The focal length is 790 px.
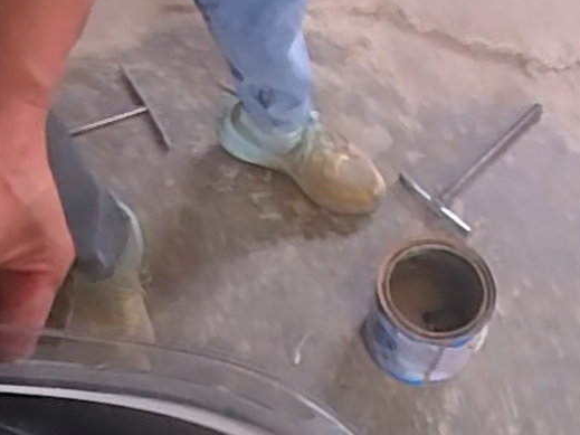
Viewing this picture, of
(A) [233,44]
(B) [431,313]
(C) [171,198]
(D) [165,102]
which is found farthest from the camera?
(D) [165,102]

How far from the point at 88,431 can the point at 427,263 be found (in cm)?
89.8

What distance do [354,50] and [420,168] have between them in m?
0.297

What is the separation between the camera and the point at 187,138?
1.380m

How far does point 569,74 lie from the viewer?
1509mm

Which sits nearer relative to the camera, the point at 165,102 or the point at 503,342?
the point at 503,342

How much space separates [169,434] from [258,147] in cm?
96.7

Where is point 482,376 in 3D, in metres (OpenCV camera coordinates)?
(0.277, 0.229, 1.127)

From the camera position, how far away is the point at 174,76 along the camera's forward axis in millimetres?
1444

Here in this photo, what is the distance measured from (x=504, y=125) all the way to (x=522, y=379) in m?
0.485

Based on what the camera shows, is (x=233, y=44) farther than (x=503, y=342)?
No

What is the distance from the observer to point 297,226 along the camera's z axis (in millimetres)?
1265

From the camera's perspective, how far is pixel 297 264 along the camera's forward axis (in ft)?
4.008

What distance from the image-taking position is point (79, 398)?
12.91 inches

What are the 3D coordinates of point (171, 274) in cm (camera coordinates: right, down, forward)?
(-17.7, 8.5, 119.9)

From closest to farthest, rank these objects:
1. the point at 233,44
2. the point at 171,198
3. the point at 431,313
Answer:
the point at 233,44, the point at 431,313, the point at 171,198

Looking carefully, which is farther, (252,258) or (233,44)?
(252,258)

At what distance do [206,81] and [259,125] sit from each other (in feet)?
0.967

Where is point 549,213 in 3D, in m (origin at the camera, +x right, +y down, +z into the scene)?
(0.431, -0.007, 1.294)

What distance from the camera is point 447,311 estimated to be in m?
1.148

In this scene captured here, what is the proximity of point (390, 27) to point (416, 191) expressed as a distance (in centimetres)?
39.6

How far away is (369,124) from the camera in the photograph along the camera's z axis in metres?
1.425

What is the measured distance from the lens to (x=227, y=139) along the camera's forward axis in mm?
1271
